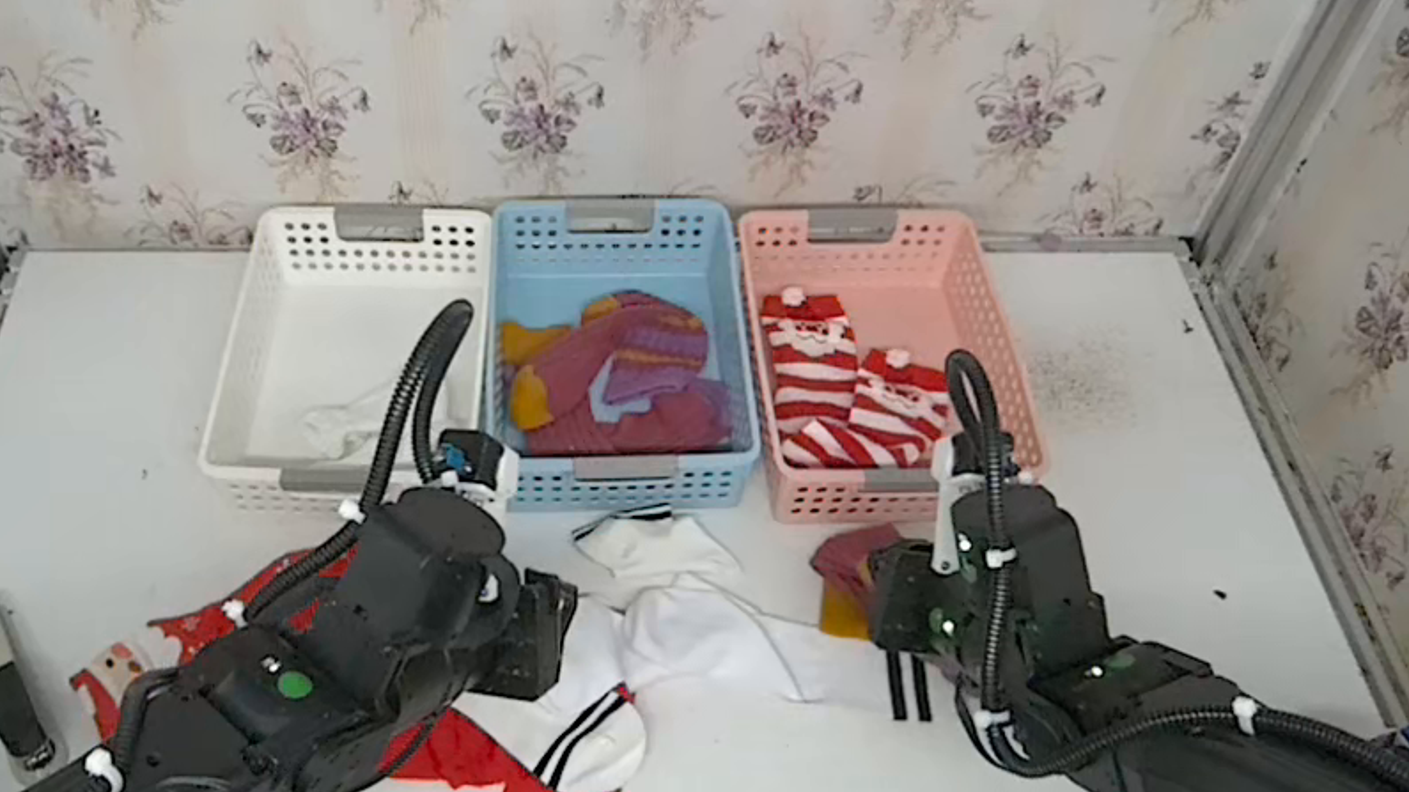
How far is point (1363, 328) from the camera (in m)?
1.07
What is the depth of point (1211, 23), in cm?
108.9
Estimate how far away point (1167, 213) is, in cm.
125.0
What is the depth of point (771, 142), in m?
1.19
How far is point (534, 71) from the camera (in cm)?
112.9
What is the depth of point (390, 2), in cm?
106.9
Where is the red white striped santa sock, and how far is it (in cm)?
(814, 333), 113.0 cm
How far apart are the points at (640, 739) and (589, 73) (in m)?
0.57
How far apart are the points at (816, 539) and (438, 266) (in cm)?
42.0
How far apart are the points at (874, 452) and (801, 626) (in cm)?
15.3
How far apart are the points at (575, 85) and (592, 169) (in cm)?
8.7
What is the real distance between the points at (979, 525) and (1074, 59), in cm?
60.2
